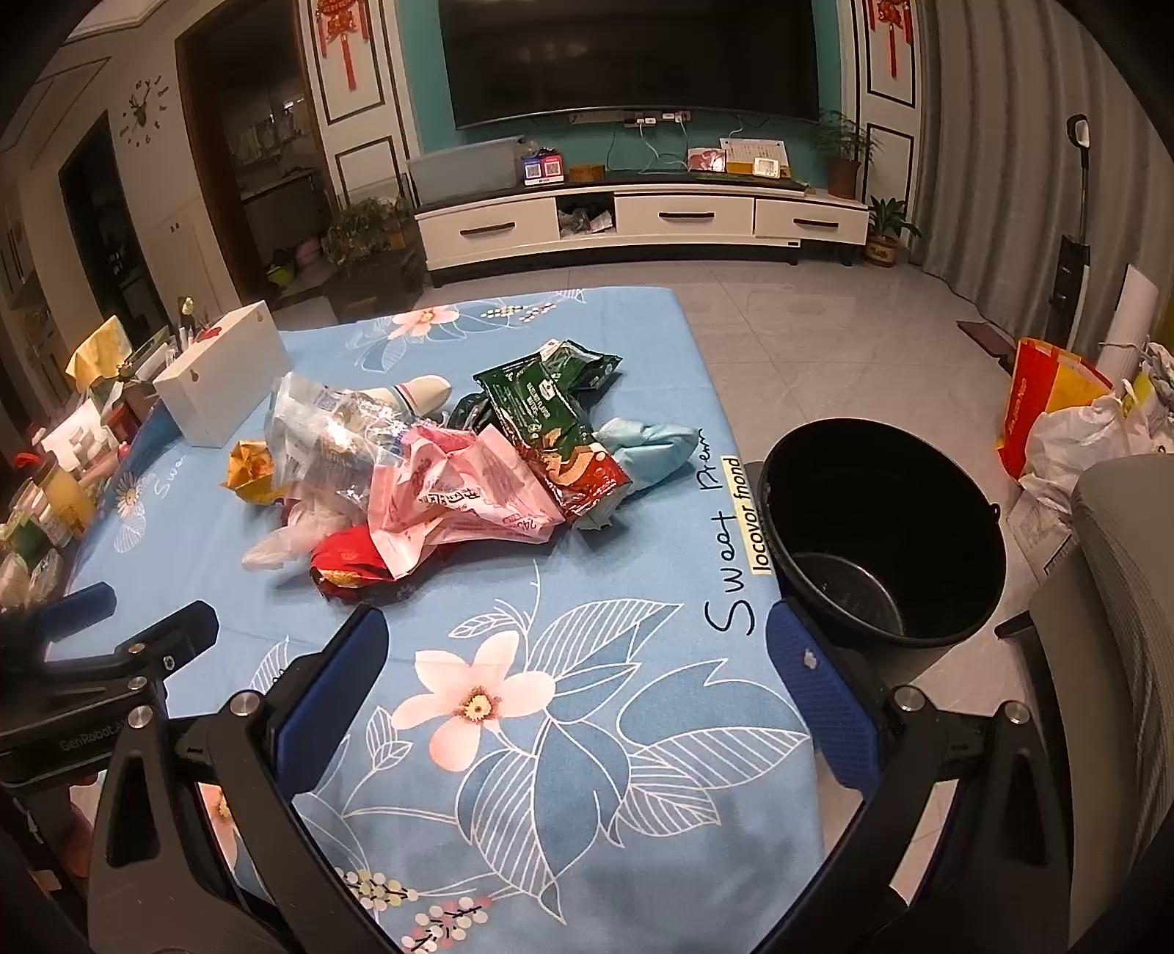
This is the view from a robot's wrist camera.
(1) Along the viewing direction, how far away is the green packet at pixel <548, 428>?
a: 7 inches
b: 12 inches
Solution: b: 12 inches
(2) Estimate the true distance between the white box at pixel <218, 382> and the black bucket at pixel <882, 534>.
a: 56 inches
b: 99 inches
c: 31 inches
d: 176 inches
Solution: c: 31 inches
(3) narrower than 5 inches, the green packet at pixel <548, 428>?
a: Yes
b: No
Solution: a: Yes
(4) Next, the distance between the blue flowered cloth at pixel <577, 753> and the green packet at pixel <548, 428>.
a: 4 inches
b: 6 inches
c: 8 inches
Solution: c: 8 inches
